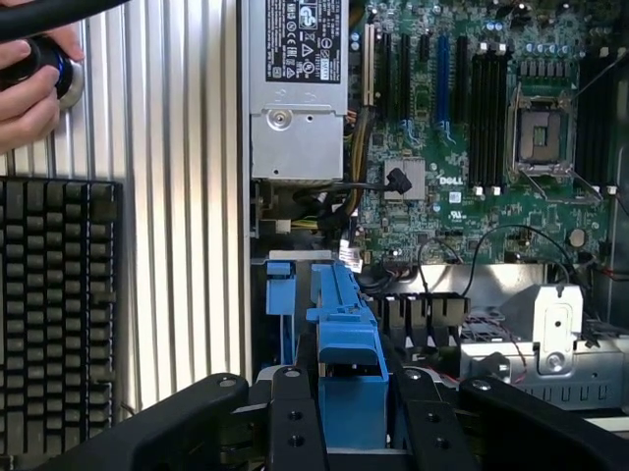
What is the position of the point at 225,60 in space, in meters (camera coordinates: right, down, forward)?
(-0.096, -0.195, 0.418)

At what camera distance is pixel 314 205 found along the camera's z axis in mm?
412

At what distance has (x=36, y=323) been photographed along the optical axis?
1.281 ft

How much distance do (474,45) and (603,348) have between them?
33.7cm

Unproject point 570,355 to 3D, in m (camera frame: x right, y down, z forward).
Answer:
(0.247, 0.112, 0.369)

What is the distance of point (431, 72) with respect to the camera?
0.414 meters

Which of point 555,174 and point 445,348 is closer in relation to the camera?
point 445,348

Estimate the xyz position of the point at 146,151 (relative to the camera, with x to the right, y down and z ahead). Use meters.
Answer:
(-0.183, -0.096, 0.420)

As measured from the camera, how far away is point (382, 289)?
1.410 feet

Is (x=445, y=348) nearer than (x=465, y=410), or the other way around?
(x=465, y=410)

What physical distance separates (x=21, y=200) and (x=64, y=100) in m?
0.112

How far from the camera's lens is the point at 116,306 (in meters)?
0.420

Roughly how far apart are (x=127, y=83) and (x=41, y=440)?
15.28 inches

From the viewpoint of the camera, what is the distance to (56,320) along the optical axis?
0.392m

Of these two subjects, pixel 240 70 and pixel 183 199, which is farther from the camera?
pixel 183 199

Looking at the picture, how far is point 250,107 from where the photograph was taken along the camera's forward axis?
0.258 metres

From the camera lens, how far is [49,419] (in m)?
0.399

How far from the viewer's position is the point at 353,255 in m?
0.365

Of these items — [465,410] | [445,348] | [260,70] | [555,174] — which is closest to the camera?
[465,410]

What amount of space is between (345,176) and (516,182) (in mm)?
220

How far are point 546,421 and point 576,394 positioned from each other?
0.367m

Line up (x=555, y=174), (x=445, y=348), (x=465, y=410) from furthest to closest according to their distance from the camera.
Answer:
(x=555, y=174) → (x=445, y=348) → (x=465, y=410)

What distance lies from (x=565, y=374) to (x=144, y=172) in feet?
1.569
